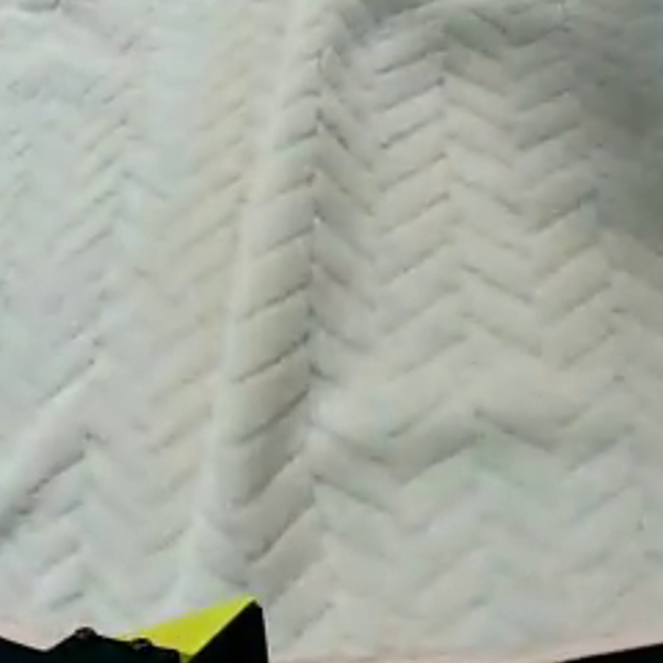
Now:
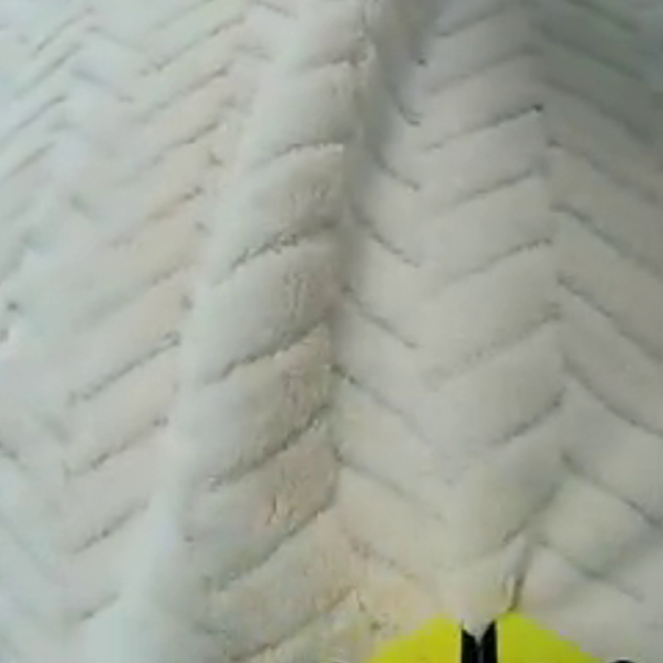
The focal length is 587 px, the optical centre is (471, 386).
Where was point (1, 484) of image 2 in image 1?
[94, 464]
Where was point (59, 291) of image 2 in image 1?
[132, 327]
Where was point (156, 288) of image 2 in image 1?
[205, 323]
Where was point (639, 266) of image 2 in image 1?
[527, 293]
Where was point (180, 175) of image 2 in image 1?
[215, 244]
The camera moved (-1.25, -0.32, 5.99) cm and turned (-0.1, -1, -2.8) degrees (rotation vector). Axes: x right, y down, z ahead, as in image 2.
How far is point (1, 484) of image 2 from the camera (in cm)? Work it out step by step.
Match in image 1: (94, 464)
Lens distortion: too large to triangulate
Depth ≈ 10.1 cm
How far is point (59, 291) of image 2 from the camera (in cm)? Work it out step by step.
Match in image 1: (132, 327)
Lens distortion: too large to triangulate
Depth ≈ 10.5 cm
